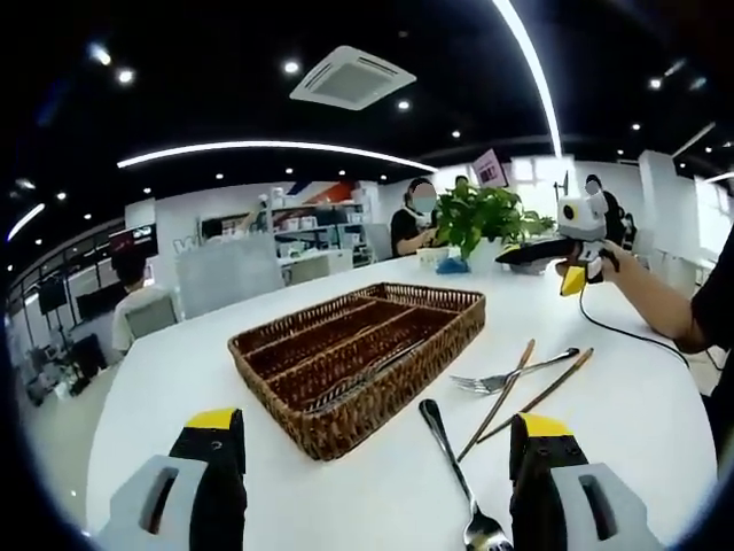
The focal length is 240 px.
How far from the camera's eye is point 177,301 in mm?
1196

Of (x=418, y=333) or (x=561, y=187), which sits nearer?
(x=418, y=333)

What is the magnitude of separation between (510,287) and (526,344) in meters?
0.33

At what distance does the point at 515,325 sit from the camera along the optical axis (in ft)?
1.19

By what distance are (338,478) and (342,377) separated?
13.5 cm

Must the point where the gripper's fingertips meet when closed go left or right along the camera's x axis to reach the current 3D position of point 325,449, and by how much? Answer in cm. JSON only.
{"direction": "left", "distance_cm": 4.2}

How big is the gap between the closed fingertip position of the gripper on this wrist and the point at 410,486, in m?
0.09

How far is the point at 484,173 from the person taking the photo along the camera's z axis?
1.89 m

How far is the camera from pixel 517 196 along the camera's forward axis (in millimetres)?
604

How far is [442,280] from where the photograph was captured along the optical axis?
0.74 metres

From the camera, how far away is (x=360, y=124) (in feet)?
10.37

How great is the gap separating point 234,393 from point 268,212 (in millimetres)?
5001

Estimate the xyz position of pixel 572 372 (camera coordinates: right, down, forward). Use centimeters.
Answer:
(22.8, 8.8, 21.0)

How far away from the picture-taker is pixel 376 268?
1.14 m

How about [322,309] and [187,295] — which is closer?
[322,309]

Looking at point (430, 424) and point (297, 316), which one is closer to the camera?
point (430, 424)

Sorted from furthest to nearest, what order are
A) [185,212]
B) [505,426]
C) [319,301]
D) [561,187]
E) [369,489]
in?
1. [185,212]
2. [561,187]
3. [319,301]
4. [505,426]
5. [369,489]

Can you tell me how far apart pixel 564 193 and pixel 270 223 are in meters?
5.06

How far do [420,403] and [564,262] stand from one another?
32.4 cm

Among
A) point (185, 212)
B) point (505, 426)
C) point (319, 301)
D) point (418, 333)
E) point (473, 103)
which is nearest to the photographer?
point (505, 426)

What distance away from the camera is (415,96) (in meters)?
2.45

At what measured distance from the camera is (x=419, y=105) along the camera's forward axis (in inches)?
105.41

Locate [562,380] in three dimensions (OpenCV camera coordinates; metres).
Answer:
(0.204, 0.092, 0.204)

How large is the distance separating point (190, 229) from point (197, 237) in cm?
25.4

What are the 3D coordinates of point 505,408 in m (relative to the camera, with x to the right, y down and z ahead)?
(0.119, 0.106, 0.194)

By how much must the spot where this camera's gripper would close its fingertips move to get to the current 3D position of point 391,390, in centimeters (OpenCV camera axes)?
(1.2, 3.3, 8.4)

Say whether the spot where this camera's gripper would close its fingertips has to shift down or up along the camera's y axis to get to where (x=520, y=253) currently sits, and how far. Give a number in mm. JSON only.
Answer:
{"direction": "up", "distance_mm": 121}
